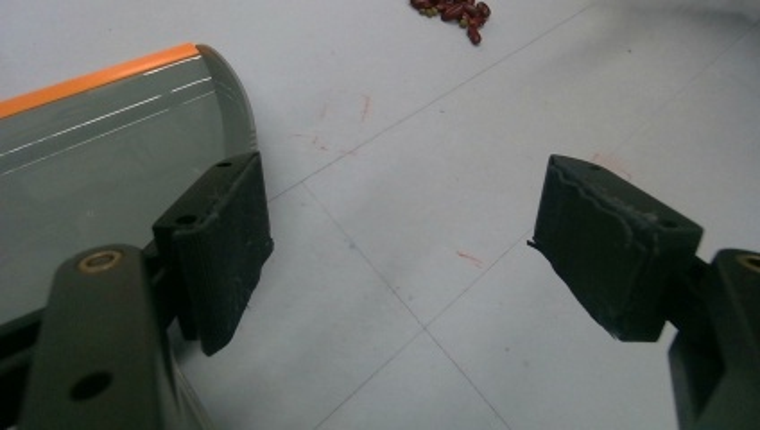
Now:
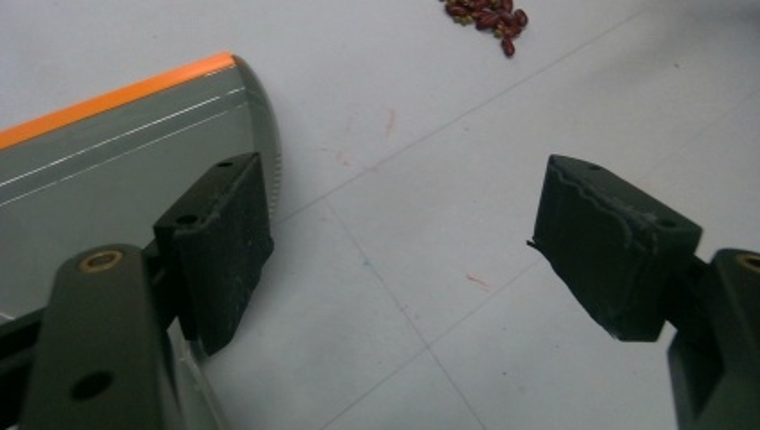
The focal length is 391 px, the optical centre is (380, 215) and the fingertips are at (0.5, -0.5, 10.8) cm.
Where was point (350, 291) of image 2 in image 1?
[337, 275]
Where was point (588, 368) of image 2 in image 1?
[590, 336]
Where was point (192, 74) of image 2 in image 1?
[153, 65]
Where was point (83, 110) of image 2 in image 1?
[31, 100]
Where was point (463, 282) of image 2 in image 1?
[454, 259]
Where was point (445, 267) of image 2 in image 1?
[434, 246]
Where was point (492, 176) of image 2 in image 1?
[471, 155]
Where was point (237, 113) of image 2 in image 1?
[203, 102]
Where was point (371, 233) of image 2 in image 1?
[355, 216]
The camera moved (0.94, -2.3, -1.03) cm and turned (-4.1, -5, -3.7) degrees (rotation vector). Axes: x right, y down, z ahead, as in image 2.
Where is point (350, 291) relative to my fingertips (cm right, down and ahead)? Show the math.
Match in image 1: (337, 275)
Lens distortion: small
With the camera's turn undone = (337, 275) rotated by (4.1, 5, 3.7) degrees = (369, 245)
Disparity in y = 245 − 291 = -46 px
Pixels from centre = 245 − 215 = 30 px
Depth = (focal length × move down − pixels from centre × move ahead) / disparity = (391 × (-2.3) − 30 × (-1.03)) / (-46) = (-899.3 − (-30.9)) / (-46) = -868.4 / (-46) = 18.9 cm
Right of the camera = (x − centre x) × depth / focal length = (350 − 380) × 18.9 / 391 = -1.5 cm
Down from the camera = (y − centre y) × depth / focal length = (291 − 215) × 18.9 / 391 = 3.7 cm
Offset = (right, down, depth) − fingertips = (-1.5, 3.7, 18.9) − (0.5, -0.5, 10.8) = (-2.0, 4.2, 8.1) cm
Between the fingers? no
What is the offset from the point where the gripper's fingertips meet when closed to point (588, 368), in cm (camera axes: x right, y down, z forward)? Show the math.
Match in image 1: (590, 336)
Lens distortion: small
With the camera's turn undone = (590, 336) rotated by (4.1, 5, 3.7) degrees = (623, 326)
Disparity in y = 326 − 368 = -42 px
Pixels from centre = 326 − 215 = 111 px
Depth = (focal length × move down − pixels from centre × move ahead) / disparity = (391 × (-2.3) − 111 × (-1.03)) / (-42) = (-899.3 − (-114.33)) / (-42) = -784.97 / (-42) = 18.7 cm
Right of the camera ≈ 10.1 cm
Down from the camera ≈ 7.4 cm
Offset = (right, down, depth) − fingertips = (10.1, 7.4, 18.7) − (0.5, -0.5, 10.8) = (9.6, 7.9, 7.9) cm
Between the fingers? no
